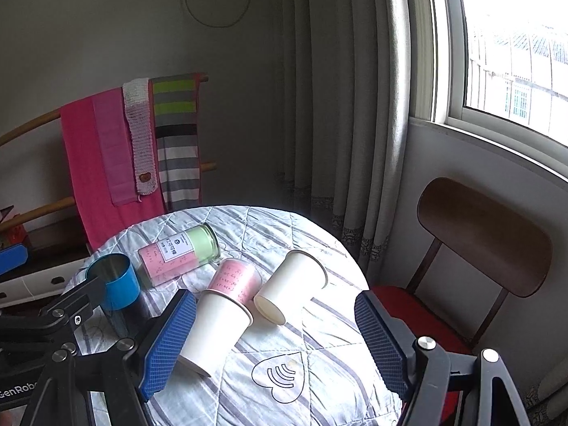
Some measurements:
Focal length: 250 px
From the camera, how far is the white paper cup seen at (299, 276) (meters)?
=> ~0.31 m.
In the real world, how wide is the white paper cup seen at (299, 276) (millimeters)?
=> ~55 mm.
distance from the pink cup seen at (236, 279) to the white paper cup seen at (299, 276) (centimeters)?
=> ~8 cm.
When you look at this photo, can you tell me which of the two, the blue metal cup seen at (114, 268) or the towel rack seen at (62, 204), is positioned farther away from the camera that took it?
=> The towel rack.
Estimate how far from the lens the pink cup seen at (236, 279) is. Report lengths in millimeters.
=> ~317 mm.
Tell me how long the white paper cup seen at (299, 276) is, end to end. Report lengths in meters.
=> ~0.10 m.
